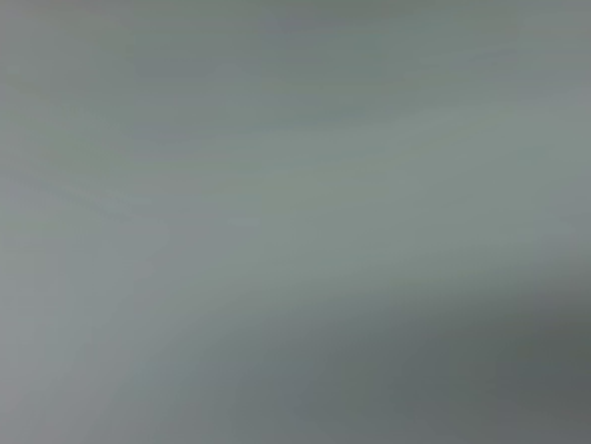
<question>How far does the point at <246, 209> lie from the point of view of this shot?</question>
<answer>Roughly 10.2 in.</answer>
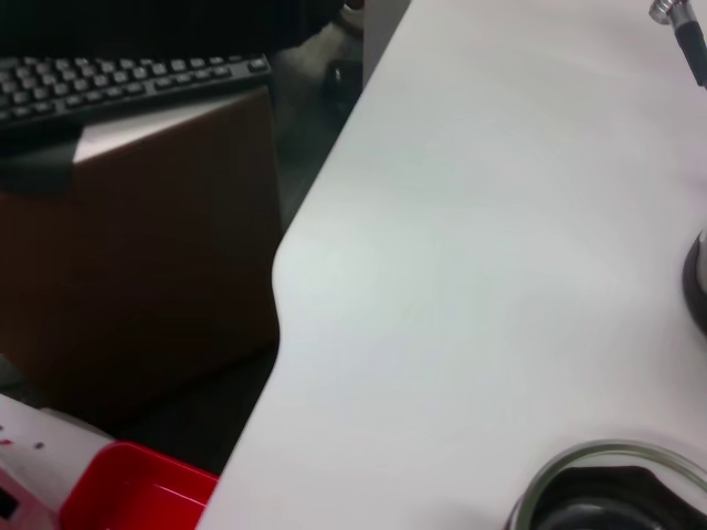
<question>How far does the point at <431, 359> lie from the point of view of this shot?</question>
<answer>Roughly 11.1 in.</answer>
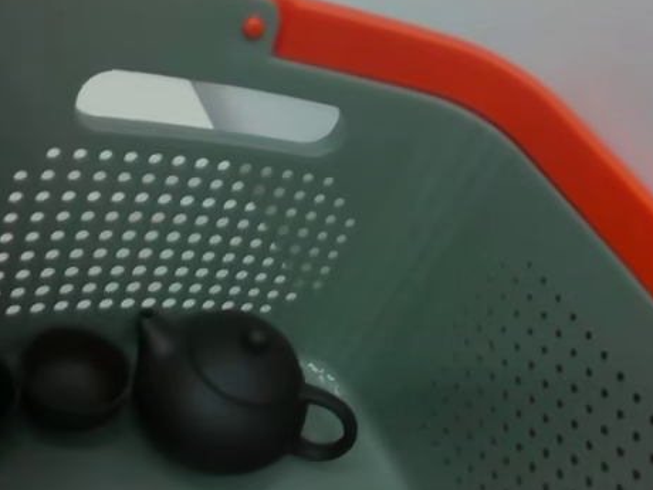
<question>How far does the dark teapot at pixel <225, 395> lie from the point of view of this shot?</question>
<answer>Roughly 14.4 in.</answer>
